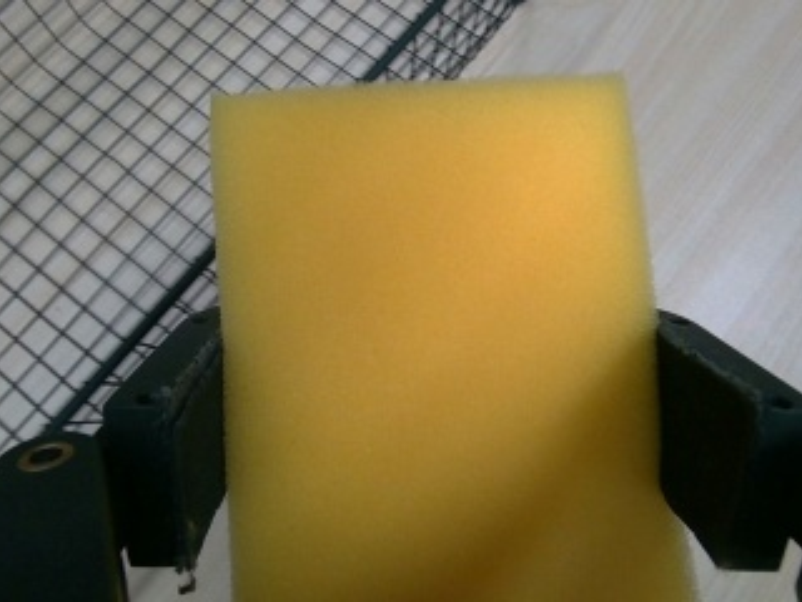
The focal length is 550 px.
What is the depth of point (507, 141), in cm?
8.2
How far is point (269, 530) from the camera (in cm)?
7.9
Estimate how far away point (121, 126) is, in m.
0.23
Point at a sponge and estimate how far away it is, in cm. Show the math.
Location: (437, 352)
Endpoints: (227, 357), (653, 337)
Apparent span = √((653 - 227)² + (357 - 337)²) = 426 px
True span ≈ 6.5 cm
Distance = focal length · true span / apparent span = 550 · 6.5 / 426 = 8.4 cm
